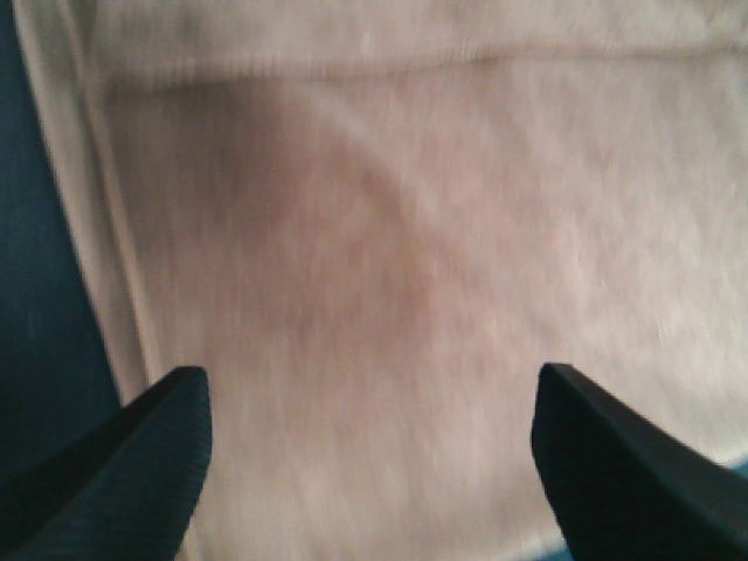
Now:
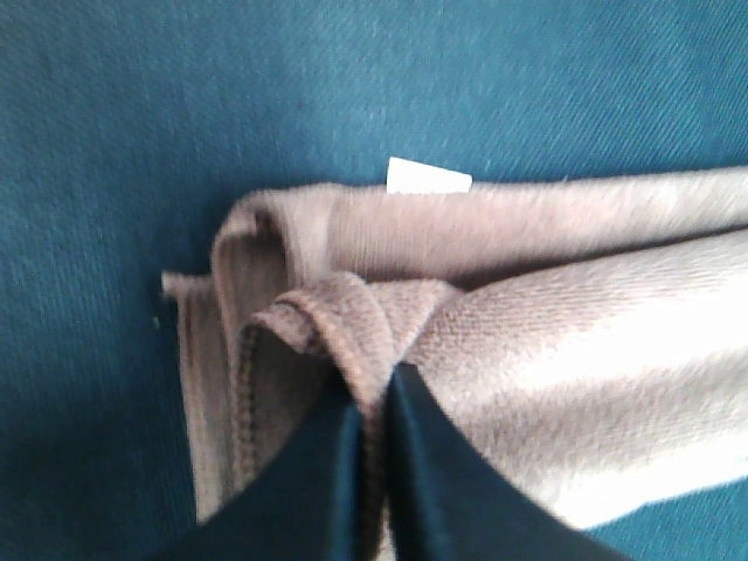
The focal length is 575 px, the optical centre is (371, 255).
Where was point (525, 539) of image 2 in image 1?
on the gripper
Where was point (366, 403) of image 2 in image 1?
moved
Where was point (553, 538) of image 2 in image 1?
on the gripper
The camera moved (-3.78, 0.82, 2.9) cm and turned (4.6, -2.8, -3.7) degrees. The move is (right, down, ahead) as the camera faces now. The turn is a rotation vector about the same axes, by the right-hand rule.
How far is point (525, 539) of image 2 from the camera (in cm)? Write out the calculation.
Same point in image 1: it moves with the camera, so can't triangulate
Estimated depth ≈ 6.2 cm
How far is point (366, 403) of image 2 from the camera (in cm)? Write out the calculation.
Same point in image 1: it moved, so can't triangulate
Estimated depth ≈ 9.9 cm
